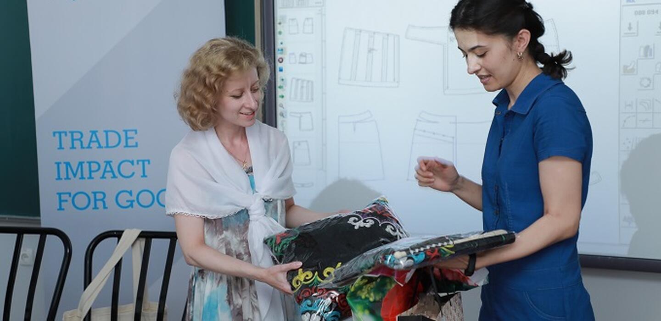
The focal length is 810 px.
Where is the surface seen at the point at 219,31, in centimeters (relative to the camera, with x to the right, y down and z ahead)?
(-42, -49, 310)

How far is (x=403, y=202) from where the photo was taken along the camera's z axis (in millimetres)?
2980

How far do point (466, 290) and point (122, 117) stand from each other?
188 centimetres

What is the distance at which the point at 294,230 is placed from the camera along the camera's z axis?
73.2 inches

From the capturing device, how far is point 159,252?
3152 millimetres

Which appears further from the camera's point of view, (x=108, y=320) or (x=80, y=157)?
(x=80, y=157)

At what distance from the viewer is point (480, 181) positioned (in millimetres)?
2807

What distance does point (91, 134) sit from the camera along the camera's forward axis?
311 cm

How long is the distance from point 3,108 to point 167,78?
0.91 m

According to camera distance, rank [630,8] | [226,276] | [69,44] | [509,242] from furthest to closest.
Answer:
[69,44] → [630,8] → [226,276] → [509,242]

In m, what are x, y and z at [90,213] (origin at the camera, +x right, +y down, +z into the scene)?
(-0.93, 0.21, 3.14)

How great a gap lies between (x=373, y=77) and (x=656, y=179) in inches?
40.5

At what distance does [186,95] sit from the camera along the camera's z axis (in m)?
1.97

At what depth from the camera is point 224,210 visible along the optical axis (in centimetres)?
194

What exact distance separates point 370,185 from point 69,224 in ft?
3.86

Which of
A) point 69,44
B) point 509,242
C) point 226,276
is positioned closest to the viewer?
point 509,242

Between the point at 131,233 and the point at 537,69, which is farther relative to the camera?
the point at 131,233

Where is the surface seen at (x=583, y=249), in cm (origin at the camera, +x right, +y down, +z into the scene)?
(84, 30, 268)

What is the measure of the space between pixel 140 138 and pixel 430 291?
1818 mm

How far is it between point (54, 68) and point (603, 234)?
2077 millimetres

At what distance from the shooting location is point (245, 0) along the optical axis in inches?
131

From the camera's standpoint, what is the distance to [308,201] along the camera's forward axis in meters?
3.14

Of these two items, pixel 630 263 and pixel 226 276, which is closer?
pixel 226 276
